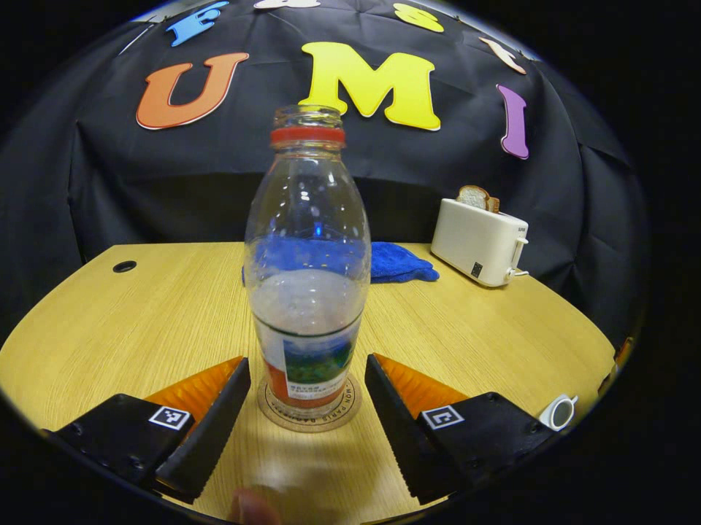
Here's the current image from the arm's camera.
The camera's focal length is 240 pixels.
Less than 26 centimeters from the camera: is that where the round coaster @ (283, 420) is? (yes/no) Yes.
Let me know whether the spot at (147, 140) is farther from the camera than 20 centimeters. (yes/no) Yes.
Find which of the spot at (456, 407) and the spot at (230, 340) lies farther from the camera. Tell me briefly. The spot at (230, 340) lies farther out.
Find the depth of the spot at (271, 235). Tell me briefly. Roughly 8.3 centimeters from the viewpoint.
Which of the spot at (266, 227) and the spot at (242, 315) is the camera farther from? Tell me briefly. The more distant is the spot at (242, 315).
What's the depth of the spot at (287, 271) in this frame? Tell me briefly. Its depth is about 8.5 centimeters.
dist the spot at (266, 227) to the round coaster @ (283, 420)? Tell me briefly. About 16.0 centimeters apart.
